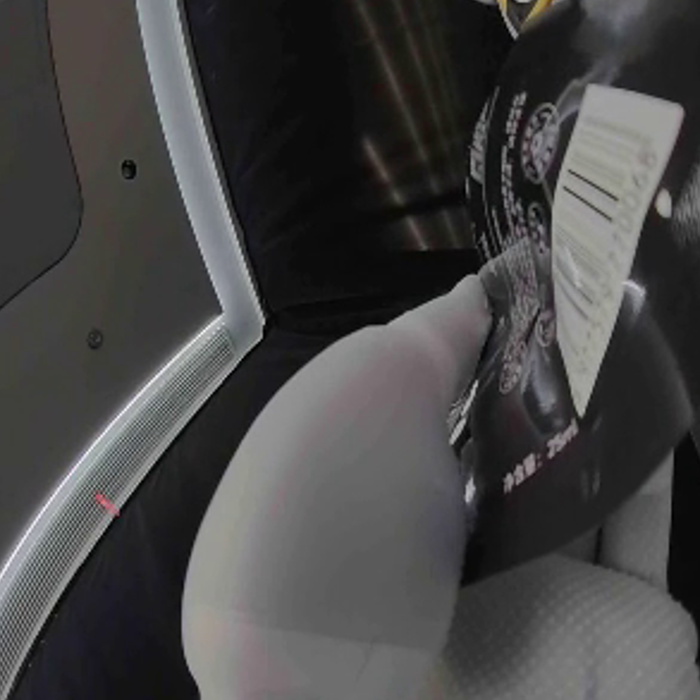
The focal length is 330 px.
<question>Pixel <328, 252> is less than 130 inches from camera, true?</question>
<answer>Yes.</answer>
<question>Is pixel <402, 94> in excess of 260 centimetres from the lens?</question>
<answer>No.</answer>
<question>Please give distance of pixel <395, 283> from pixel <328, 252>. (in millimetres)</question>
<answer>358 millimetres.</answer>
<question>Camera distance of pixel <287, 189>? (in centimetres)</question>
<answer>154.6 centimetres.</answer>
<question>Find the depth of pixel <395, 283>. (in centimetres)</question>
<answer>149.6 centimetres.</answer>
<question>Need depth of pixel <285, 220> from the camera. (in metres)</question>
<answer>1.626 metres.</answer>
